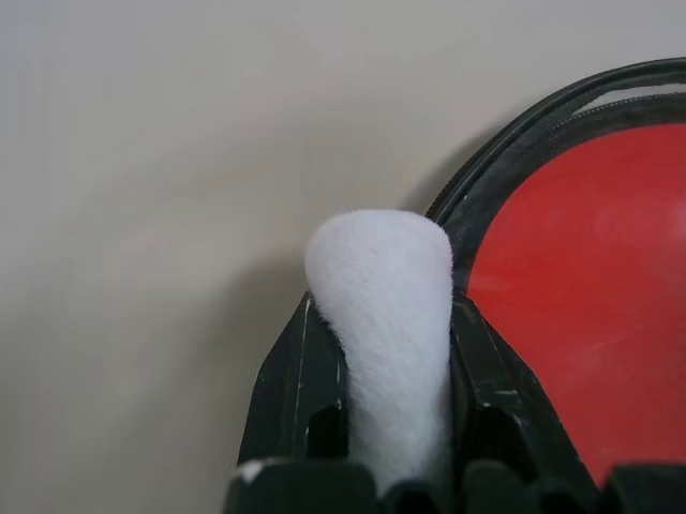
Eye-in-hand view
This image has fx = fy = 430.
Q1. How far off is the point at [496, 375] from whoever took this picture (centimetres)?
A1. 6.6

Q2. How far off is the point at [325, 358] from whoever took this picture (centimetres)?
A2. 6.7

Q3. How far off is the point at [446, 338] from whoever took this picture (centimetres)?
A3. 7.2

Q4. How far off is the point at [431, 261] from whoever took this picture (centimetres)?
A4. 7.4

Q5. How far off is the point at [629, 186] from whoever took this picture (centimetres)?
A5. 13.3

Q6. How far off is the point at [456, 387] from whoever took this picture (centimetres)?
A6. 6.7

